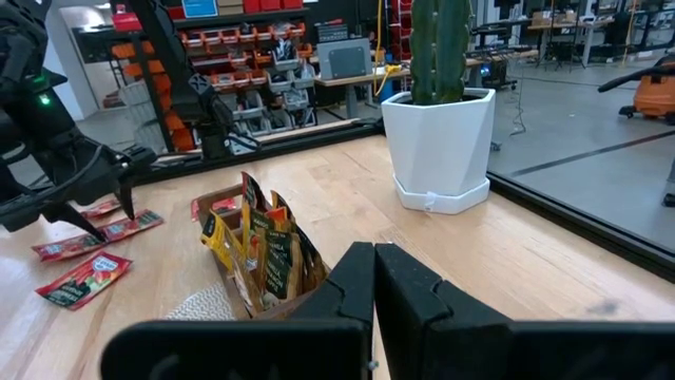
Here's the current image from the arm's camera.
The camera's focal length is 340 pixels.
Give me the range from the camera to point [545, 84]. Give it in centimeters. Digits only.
501.6
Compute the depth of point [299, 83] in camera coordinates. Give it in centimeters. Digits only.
218.8
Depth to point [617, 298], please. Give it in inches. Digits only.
11.5
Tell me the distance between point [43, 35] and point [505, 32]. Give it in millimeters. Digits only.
4704
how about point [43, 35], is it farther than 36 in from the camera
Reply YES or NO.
NO
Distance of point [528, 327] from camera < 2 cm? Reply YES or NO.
NO
